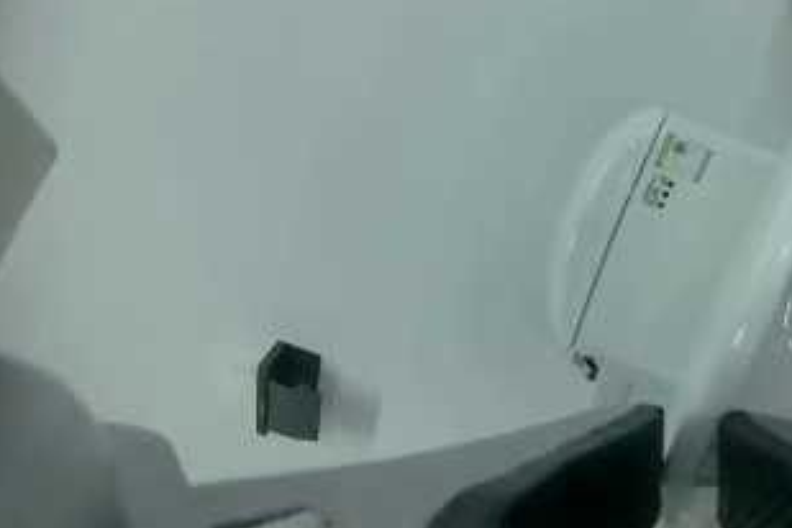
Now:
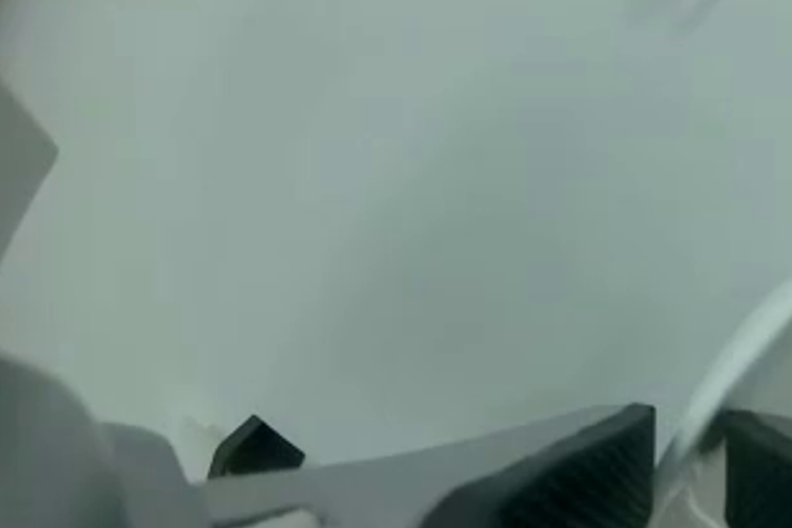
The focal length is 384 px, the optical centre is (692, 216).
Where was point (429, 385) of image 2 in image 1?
[390, 274]
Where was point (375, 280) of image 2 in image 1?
[333, 211]
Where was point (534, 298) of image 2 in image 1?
[444, 191]
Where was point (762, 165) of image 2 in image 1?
[598, 49]
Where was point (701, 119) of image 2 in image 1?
[536, 25]
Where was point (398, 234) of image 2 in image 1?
[339, 174]
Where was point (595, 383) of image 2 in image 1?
[505, 243]
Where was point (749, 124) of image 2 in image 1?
[580, 18]
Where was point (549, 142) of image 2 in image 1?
[423, 76]
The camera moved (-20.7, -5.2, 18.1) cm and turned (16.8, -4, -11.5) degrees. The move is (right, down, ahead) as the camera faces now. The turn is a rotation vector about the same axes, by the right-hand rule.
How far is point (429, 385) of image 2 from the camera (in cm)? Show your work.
Same point in image 1: (390, 274)
Lens distortion: too large to triangulate
Depth ≈ 45.4 cm
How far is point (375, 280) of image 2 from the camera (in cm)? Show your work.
Same point in image 1: (333, 211)
Lens distortion: too large to triangulate
Depth ≈ 43.2 cm
